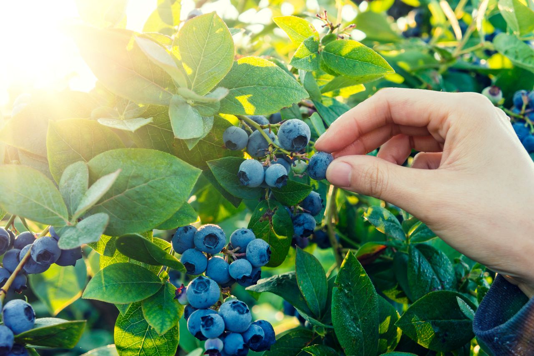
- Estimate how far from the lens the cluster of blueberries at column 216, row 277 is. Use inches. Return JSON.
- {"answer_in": 12.2}
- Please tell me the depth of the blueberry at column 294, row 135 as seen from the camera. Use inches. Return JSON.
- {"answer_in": 12.6}
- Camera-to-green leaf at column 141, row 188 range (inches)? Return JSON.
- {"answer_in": 10.9}
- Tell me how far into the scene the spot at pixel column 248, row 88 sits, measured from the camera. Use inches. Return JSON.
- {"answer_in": 12.5}
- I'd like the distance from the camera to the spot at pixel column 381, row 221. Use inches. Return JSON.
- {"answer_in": 15.6}
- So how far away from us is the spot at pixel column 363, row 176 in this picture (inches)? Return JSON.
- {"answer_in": 13.4}
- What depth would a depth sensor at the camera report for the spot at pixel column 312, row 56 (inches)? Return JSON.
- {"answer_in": 14.1}
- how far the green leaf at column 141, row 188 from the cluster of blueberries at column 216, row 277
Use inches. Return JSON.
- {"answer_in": 2.5}
